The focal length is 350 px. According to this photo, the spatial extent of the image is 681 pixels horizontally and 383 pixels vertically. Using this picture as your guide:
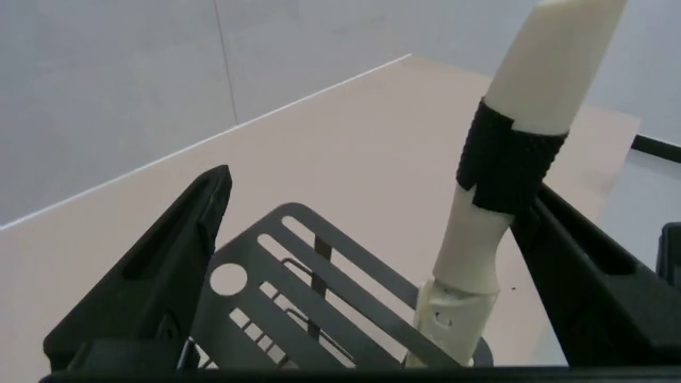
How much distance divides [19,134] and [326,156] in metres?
0.392

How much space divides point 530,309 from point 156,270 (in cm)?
40.3

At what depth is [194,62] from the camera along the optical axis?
49.6cm

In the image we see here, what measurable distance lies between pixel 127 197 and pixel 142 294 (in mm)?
479

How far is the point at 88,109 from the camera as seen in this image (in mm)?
431

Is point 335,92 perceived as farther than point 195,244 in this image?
Yes

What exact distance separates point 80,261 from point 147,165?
17.5 centimetres

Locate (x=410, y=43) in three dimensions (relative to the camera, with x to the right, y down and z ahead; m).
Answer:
(0.196, -0.417, 0.914)

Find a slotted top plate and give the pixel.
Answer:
[305, 289]

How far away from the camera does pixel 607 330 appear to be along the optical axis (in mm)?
74

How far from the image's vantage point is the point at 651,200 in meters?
1.500

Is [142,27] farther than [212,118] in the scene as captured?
No

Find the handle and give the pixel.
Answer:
(511, 192)

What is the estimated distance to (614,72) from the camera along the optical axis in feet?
4.621

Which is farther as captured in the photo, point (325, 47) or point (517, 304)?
point (325, 47)

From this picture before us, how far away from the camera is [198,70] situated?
1.666 feet

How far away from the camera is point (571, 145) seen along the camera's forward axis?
2.065 ft

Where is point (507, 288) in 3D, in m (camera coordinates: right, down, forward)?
(0.194, 0.101, 0.393)

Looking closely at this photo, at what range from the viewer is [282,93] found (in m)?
0.653
